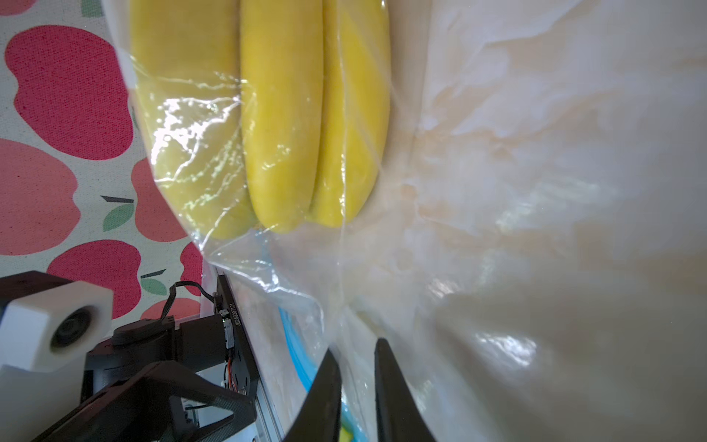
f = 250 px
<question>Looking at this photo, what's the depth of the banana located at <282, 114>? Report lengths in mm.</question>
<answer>about 91 mm</answer>
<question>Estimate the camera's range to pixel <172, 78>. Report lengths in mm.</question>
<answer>about 86 mm</answer>
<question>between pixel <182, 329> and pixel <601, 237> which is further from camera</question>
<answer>pixel <182, 329></answer>
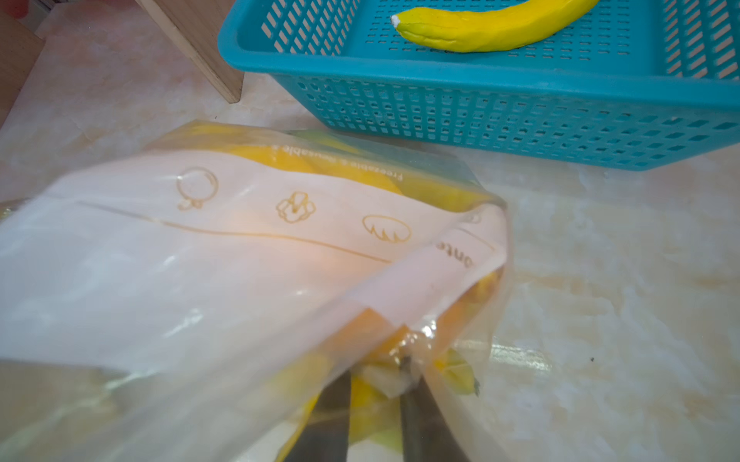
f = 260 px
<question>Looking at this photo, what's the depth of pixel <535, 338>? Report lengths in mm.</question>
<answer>about 179 mm</answer>
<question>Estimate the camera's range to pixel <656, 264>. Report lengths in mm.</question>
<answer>about 181 mm</answer>
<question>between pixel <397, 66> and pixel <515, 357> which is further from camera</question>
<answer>pixel <515, 357></answer>
